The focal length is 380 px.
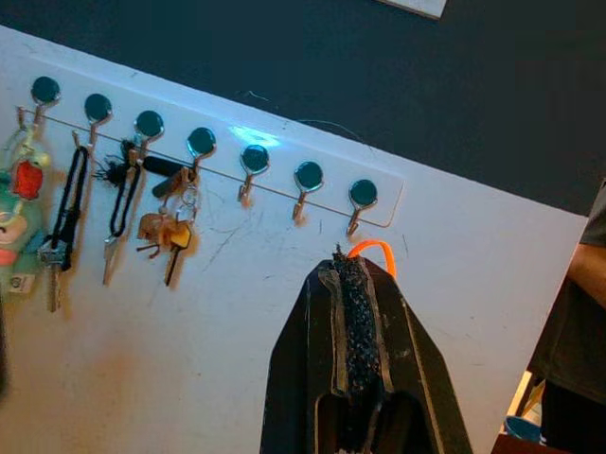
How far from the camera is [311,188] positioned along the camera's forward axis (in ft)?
0.644

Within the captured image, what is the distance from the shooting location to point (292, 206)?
0.201 m

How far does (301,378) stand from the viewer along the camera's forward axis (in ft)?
0.226

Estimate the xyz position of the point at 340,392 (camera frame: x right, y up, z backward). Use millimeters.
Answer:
(6, -30, -67)

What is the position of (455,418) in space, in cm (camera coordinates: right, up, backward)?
(2.6, -3.3, -6.4)

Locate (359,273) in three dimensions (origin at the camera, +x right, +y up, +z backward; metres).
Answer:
(0.013, -0.012, -0.092)

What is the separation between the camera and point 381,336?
0.075 metres

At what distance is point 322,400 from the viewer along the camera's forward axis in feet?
0.215

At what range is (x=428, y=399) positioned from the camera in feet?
0.215

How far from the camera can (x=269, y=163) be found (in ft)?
0.644

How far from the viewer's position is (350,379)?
2.72 inches

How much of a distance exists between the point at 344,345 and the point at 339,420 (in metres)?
0.013

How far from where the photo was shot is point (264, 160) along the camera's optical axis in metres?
0.196

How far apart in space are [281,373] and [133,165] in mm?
166
